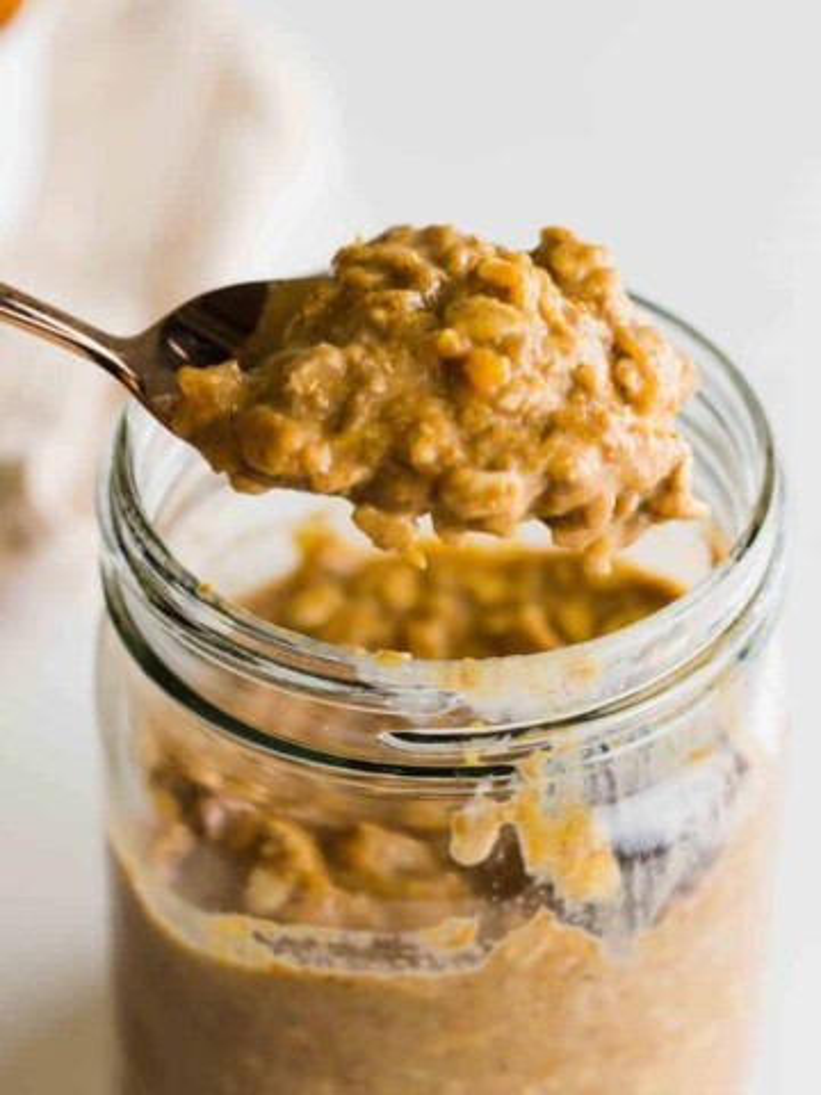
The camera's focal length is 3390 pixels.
Q1. What is the distance between the ridged glass jar neck at pixel (434,690) and the jar rim at pixel (427,674), measured point to point, in millimetres? Leave out the unit.
A1. 2

Q2. Tell me the distance from the camera to the jar rim. Answer in millimetres. Leave out the unit.
A2. 384

Q3. the ridged glass jar neck further than 600 mm from cam
(yes/no)
A3. no

Q4. Along the viewing direction, how far away is the scoop of oats, in millimetres? Leave out the unit.
A4. 374

Q5. The point at (810,662) further away than the point at (222,847)? (yes/no)
A5. yes

Q6. I'm wondering how far the point at (222,847) is from the scoop of oats at pixel (461,395). Answer in millimetres. Leave out the unit.
A6. 68

Q7. Less than 260 mm between the lens and the point at (475,879)? (yes/no)
A7. no

Q8. 200 mm: is the point at (767,509) farther than that from the camera? (yes/no)
A8. yes

